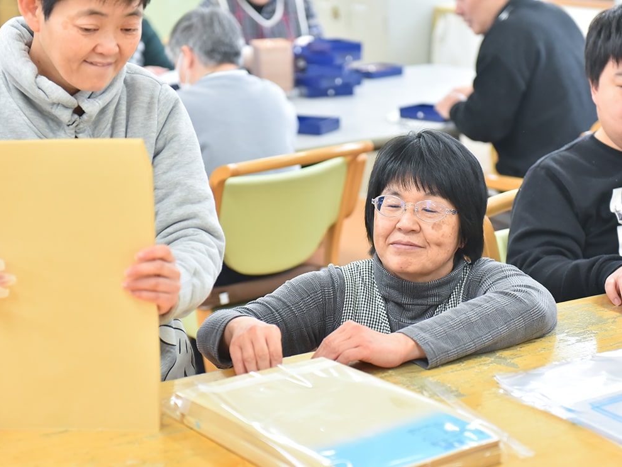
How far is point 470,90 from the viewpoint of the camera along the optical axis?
126 inches

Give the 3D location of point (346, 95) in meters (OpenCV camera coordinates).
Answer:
(0.16, -0.62, 3.83)

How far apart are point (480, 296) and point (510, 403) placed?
264 mm

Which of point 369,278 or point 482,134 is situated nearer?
point 369,278

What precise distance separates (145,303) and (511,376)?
1.62 feet

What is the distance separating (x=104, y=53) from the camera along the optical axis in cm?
117

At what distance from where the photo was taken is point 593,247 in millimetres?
1753

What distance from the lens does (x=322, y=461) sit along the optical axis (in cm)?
84

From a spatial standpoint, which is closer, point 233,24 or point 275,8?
point 233,24

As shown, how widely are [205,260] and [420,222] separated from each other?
0.38 metres

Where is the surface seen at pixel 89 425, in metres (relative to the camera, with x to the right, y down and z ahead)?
(-0.25, 0.22, 0.99)

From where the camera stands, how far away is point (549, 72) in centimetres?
295

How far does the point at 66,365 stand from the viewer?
0.97 metres

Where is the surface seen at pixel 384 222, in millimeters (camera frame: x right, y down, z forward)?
(121, -18, 1409)

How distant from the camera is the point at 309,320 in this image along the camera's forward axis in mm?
1405

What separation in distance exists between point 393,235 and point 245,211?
87 cm

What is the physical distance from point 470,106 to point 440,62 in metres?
3.85

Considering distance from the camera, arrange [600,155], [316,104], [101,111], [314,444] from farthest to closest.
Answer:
1. [316,104]
2. [600,155]
3. [101,111]
4. [314,444]

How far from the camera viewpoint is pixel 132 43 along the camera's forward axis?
1.20 metres

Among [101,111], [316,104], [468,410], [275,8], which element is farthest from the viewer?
[275,8]

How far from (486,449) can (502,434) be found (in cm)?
8

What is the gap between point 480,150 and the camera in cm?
464

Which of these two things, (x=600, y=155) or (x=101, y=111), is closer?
(x=101, y=111)
